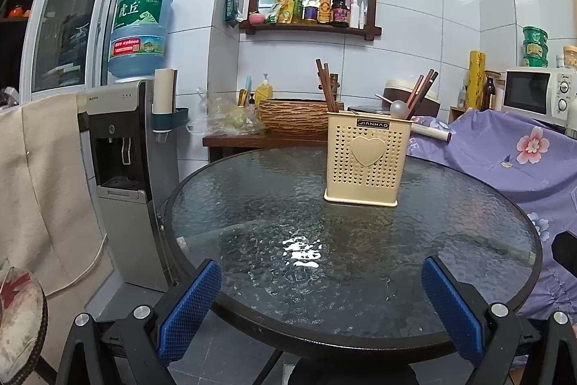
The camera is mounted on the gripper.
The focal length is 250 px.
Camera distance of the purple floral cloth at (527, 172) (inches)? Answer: Looks like 26.4 in.
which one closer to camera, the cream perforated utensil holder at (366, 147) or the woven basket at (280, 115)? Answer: The cream perforated utensil holder, I think.
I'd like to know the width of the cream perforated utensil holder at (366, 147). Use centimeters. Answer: Just about 13.1 cm.
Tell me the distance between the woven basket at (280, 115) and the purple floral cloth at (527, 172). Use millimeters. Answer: About 974 mm, straight-line.
